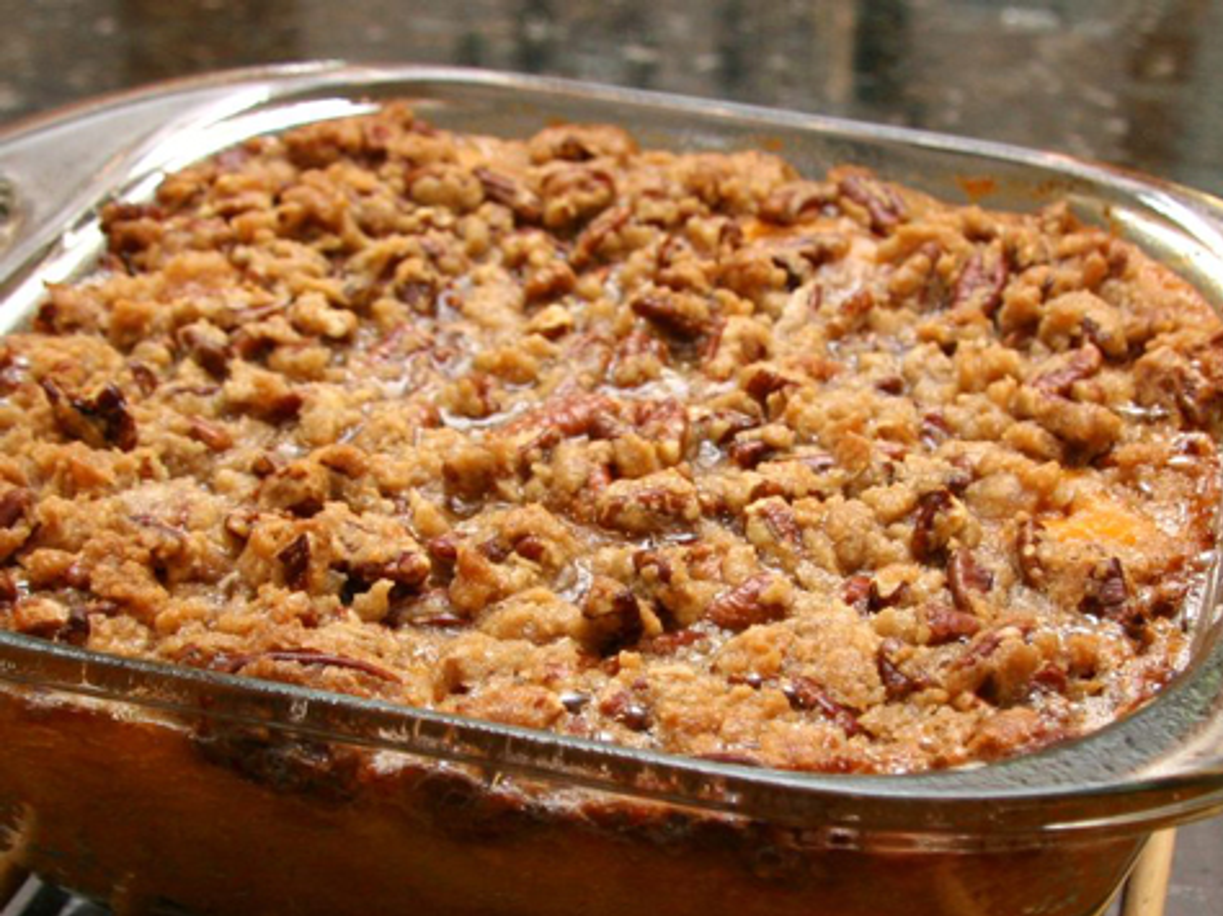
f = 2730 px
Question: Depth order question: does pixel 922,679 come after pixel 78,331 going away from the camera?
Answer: no

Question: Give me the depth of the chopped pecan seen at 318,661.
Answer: Somewhere near 40.4 cm.

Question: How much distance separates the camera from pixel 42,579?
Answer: Maybe 42.7 cm.

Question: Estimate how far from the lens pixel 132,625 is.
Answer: 42.0 cm from the camera.

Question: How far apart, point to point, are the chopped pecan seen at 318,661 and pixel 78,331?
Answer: It's about 11.0 cm.

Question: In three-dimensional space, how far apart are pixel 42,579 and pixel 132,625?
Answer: Around 1.8 cm.

